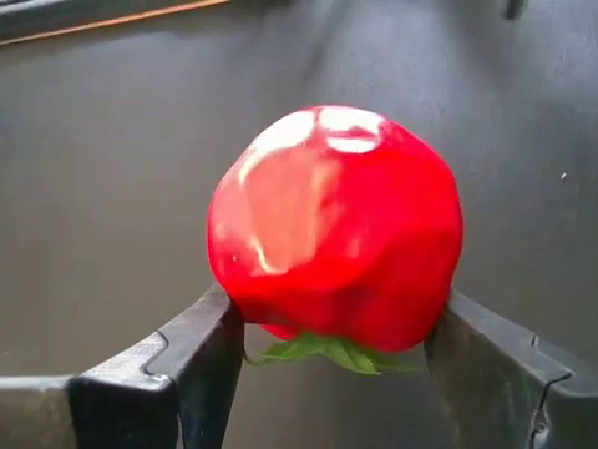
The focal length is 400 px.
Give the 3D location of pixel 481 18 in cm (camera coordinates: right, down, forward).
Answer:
(10.1, -11.4, 22.1)

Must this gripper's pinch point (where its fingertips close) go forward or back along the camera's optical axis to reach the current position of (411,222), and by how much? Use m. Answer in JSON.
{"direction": "back", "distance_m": 0.030}

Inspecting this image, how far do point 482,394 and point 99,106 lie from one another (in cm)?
24.9

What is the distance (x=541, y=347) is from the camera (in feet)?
0.221

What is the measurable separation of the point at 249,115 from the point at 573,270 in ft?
0.555

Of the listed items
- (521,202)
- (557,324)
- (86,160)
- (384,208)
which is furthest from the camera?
(86,160)

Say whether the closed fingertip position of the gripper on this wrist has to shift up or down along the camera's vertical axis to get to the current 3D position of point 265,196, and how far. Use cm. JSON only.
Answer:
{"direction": "up", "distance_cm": 2.6}

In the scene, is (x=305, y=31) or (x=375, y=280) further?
(x=305, y=31)

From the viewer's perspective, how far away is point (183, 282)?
18.8 cm

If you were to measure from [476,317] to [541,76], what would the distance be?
0.175 meters

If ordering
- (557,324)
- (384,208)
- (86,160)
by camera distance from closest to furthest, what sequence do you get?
(384,208), (557,324), (86,160)

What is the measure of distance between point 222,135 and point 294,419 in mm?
144

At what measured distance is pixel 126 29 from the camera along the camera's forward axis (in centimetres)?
26.4

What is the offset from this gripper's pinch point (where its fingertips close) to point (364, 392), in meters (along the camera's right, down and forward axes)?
(0.015, 0.046, 0.048)

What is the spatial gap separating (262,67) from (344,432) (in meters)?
0.191

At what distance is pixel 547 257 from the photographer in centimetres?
16.6

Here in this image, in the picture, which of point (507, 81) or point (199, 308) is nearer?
point (199, 308)

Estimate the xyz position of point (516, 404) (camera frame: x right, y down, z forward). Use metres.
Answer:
(0.035, 0.029, 0.063)

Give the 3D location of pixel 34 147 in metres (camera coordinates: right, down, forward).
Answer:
(-0.155, -0.045, 0.236)

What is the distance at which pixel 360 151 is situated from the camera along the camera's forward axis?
0.264 feet

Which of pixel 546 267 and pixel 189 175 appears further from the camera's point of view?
pixel 189 175

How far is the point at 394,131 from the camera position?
0.087m

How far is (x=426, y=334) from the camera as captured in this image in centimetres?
9.3

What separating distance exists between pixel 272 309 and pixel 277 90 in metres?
0.167

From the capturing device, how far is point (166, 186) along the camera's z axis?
0.210 m

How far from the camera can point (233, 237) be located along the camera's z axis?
8.6cm

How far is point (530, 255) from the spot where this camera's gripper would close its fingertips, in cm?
10.4
